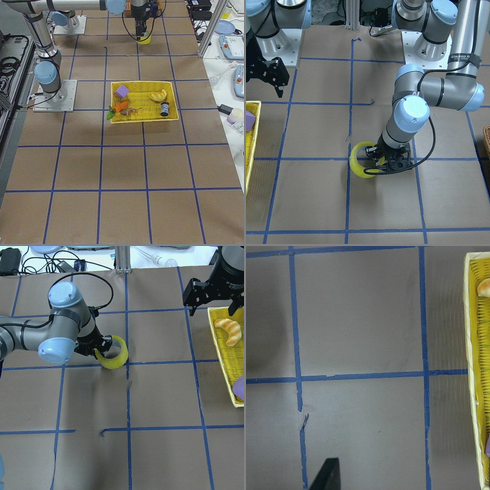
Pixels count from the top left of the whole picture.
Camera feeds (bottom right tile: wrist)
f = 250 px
how far do I still have to push forward to be even with the tape seen at (264, 380)
A rough figure will do. Tell me briefly. Approximately 32 centimeters.
teleop check: sideways distance from claw to the tape seen at (264, 380)? A rough figure will do. Answer in a sentence. I'd say 27 centimeters left.
